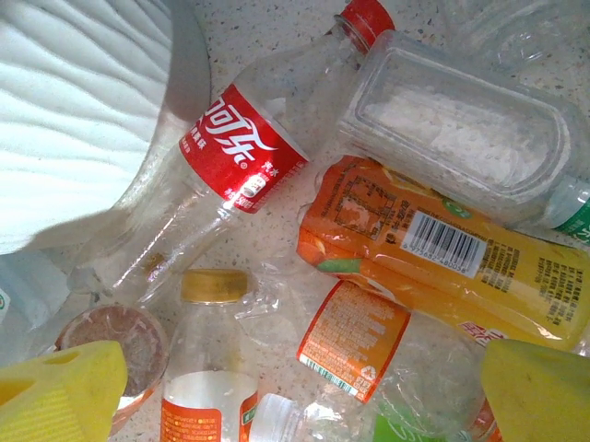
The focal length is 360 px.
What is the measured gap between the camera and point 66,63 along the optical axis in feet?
0.513

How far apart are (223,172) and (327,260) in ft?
0.228

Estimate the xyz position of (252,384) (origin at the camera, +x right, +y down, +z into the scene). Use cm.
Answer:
(-2.7, 9.6, 21.7)

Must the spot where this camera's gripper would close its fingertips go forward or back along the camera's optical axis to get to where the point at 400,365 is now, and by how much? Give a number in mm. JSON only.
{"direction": "forward", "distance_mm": 74}

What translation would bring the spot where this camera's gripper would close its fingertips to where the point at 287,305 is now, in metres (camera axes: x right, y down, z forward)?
(-0.007, 0.019, 0.146)

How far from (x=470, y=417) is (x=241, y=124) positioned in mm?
183

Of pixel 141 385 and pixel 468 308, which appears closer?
pixel 468 308

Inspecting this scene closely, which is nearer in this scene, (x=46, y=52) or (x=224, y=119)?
(x=46, y=52)

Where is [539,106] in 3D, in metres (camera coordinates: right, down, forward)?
(0.103, -0.050, 0.151)

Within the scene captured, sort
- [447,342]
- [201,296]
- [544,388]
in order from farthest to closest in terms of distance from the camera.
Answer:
[201,296] → [447,342] → [544,388]

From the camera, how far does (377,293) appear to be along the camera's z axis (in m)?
0.180

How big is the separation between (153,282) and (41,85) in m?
0.125

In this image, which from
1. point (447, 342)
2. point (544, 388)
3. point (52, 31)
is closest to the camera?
point (544, 388)

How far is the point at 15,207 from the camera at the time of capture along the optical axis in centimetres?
17.8

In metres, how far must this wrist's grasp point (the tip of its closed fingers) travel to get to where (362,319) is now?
0.090

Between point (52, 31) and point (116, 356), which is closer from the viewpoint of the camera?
point (116, 356)

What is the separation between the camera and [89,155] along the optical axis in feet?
0.617

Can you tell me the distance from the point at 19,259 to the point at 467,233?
30.0 cm

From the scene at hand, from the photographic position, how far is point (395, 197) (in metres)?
0.168

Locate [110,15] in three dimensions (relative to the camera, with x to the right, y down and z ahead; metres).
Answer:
(-0.089, -0.100, 0.171)

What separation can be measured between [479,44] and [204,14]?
0.624 ft

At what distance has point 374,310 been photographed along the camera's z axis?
0.596ft

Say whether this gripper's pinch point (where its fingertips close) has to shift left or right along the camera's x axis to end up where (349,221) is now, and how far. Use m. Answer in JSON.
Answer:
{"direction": "right", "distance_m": 0.023}

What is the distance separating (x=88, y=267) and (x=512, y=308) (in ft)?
0.766

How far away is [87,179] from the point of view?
0.639 feet

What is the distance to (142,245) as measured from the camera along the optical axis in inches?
8.66

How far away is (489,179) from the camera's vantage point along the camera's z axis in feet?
0.517
